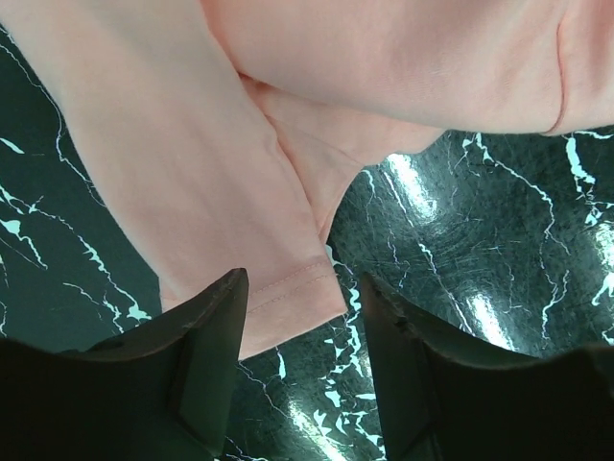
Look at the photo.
[request] Find a sleeve hem and give the pixel.
[reply] x=289, y=301
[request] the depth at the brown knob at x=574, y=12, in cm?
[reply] I can't see the brown knob here.
[request] please estimate depth for the surface at x=22, y=67
In cm, please.
[reply] About 14.8 cm.
